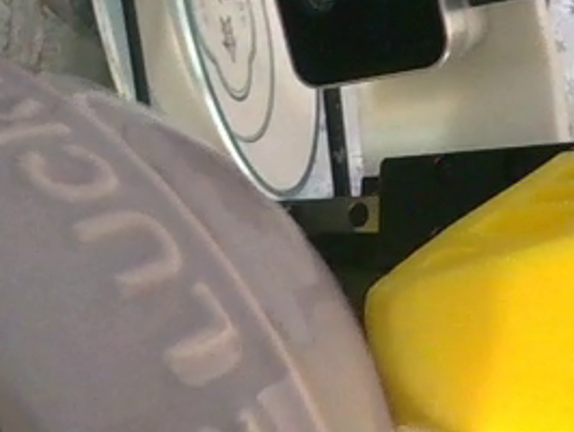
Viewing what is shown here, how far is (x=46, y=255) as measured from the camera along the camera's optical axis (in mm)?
63

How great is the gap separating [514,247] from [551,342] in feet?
0.04

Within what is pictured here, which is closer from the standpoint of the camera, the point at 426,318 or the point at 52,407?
the point at 52,407

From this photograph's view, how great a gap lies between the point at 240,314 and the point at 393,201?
117mm

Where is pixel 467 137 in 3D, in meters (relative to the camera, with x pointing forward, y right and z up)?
(0.189, 0.040, 0.017)

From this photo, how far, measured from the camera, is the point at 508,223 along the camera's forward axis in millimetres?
111

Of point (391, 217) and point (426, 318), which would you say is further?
point (391, 217)

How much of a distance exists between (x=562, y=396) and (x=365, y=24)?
109 mm

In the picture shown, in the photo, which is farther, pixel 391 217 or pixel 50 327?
pixel 391 217

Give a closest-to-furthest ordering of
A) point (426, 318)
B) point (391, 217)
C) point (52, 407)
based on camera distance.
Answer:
point (52, 407) → point (426, 318) → point (391, 217)

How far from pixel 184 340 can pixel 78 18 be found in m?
0.29

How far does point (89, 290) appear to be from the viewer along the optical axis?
0.207 ft

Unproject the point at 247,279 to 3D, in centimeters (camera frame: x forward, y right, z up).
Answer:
(7.7, -0.4, -0.6)

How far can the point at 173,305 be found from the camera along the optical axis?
0.07m

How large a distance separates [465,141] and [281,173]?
26.4 centimetres

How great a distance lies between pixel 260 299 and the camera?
0.08 meters

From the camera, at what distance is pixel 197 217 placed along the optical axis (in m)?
0.08

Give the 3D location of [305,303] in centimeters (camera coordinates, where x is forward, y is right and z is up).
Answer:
(8.4, 0.2, -0.9)

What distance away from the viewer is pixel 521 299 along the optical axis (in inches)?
3.85

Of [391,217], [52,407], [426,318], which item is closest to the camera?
[52,407]

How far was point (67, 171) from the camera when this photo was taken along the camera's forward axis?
7.0 centimetres

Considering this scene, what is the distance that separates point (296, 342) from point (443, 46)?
11.4 cm

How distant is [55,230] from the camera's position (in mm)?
65
